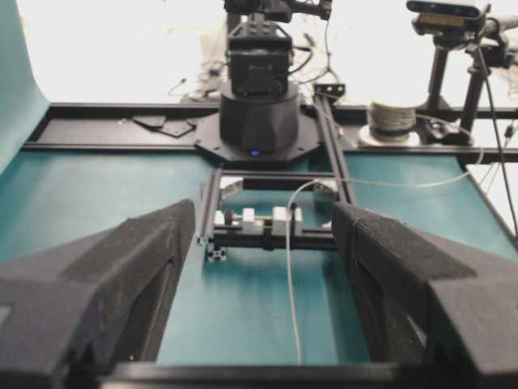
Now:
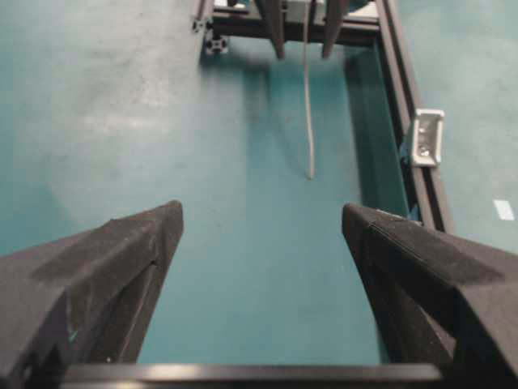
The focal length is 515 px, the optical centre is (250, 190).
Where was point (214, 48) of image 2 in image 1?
[214, 256]
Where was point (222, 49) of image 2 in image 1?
[221, 257]
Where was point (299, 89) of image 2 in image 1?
[285, 288]
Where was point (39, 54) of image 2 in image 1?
hidden
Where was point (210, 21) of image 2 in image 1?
[211, 237]
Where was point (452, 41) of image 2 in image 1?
hidden
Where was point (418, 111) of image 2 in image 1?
hidden
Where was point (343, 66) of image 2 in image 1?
[321, 266]
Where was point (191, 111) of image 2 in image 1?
[197, 312]
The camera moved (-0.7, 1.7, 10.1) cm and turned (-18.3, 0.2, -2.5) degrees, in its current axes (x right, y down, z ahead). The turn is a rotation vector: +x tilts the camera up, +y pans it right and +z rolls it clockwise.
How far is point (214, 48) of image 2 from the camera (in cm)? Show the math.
Same point in image 1: (214, 256)
Lens distortion: small
Without the rotation = (214, 256) rotated by (18.3, -0.2, 2.5) degrees = (213, 88)
Disparity in y = 88 - 48 = 40 px
Pixels from centre = 88 - 190 = -102 px
Depth = (focal length · move down - pixels from centre · move ahead) / disparity = (515 · 1.7 - (-102) · 10.1) / 40 = (875.5 - (-1030.2)) / 40 = 1905.7 / 40 = 47.6 cm
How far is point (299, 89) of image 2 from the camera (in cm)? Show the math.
Same point in image 1: (285, 288)
Lens distortion: small
Without the rotation = (285, 288) rotated by (18.3, -0.2, 2.5) degrees = (282, 123)
Disparity in y = 123 - 89 = 34 px
Pixels from centre = 123 - 190 = -67 px
Depth = (focal length · move down - pixels from centre · move ahead) / disparity = (515 · 1.7 - (-67) · 10.1) / 34 = (875.5 - (-676.7)) / 34 = 1552.2 / 34 = 45.7 cm
